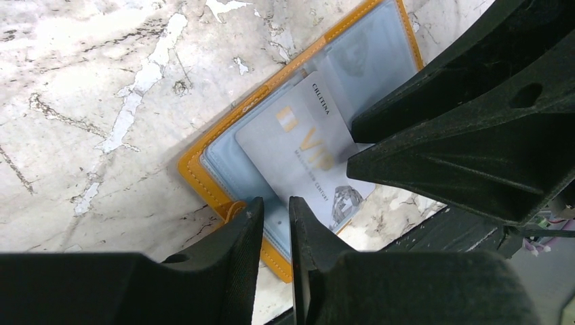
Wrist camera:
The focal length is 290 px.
How far away from the viewer does the point at x=412, y=173 sit, in mm? No need to be exact. Answer: 140 millimeters
Can you tell if the point at x=361, y=46 is more than 200 millimeters away from the camera? Return a boolean. Answer: False
Which would the camera see as farther away: the point at x=378, y=160 or the point at x=237, y=222? Answer: The point at x=378, y=160
How distant is the point at x=114, y=288 from the point at x=349, y=166, in mm? No need to be exact. Answer: 127 millimeters
